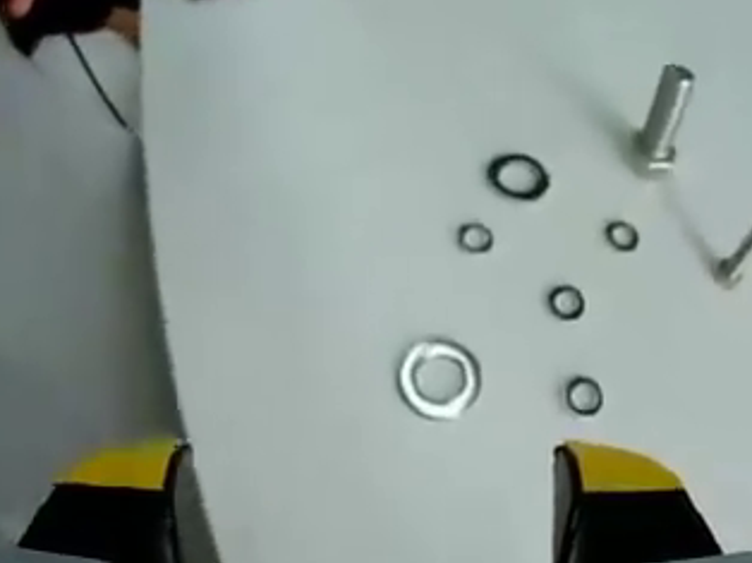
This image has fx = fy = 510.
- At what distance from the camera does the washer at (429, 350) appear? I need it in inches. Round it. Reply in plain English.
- The range from the camera to the washer at (429, 350) is 8 inches.
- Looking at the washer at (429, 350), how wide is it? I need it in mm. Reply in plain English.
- Side to side, the width of the washer at (429, 350) is about 33 millimeters.
